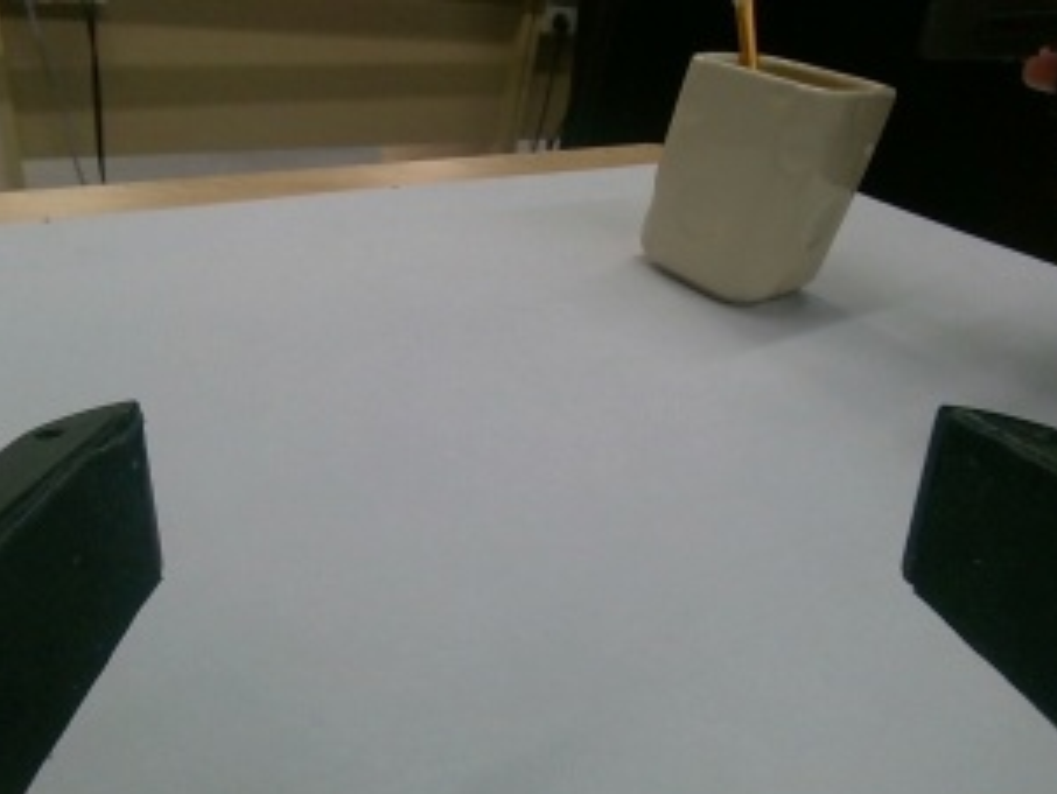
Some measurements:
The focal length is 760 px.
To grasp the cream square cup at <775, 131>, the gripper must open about 9.4 cm.
